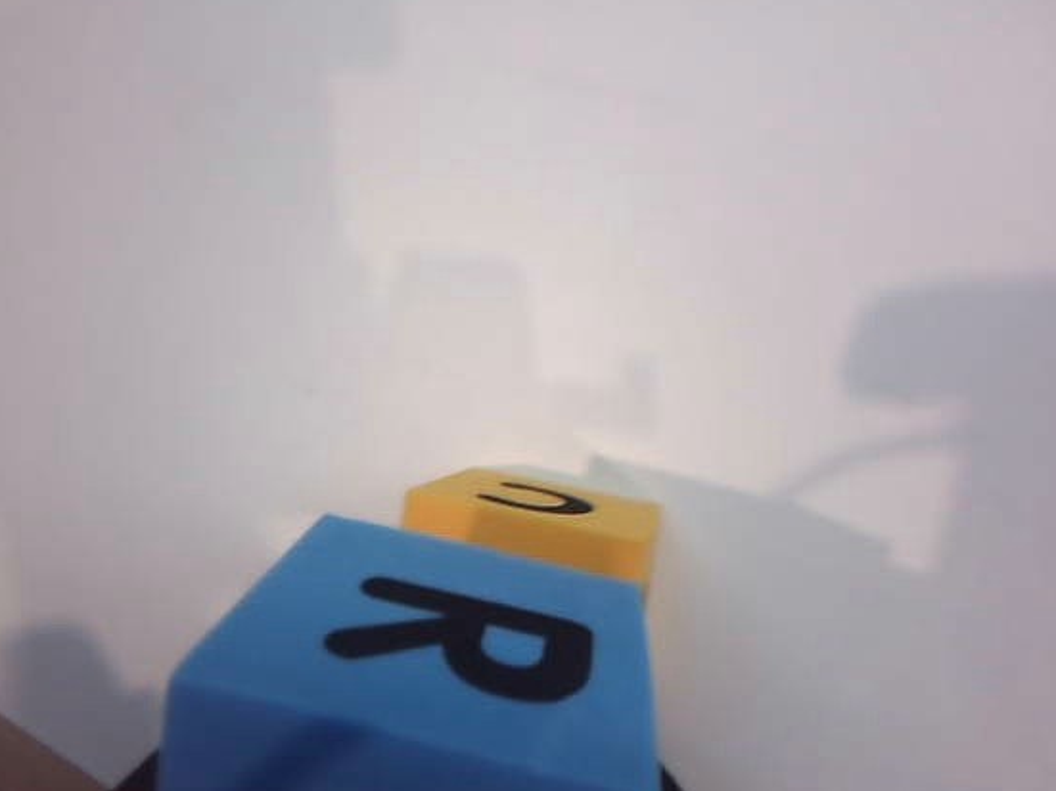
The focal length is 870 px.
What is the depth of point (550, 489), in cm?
20.9
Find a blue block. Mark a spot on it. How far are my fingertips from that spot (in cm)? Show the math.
Where the fingertips would meet: at (410, 771), depth ~ 9.6 cm
Blue block: at (422, 726), depth ~ 8.5 cm
Forward = object depth - fingertip depth = 8.5 - 9.6 = -1.1 cm
Right of the fingertips ~ 0.2 cm
Down from the fingertips ~ -0.8 cm
Distance = sqrt(forward**2 + right**2 + down**2) = sqrt((-1.1)**2 + 0.2**2 + (-0.8)**2) = 1.4 cm
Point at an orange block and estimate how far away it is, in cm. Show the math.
Location: (535, 519)
Edges: (417, 484), (654, 550)
Apparent size = sqrt((654 - 417)**2 + (550 - 484)**2) = 246 px
Actual size ~ 5.2 cm
Distance = focal length * actual size / apparent size = 870 * 5.2 / 246 = 18.4 cm
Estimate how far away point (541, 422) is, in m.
0.220
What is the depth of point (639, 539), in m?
0.170
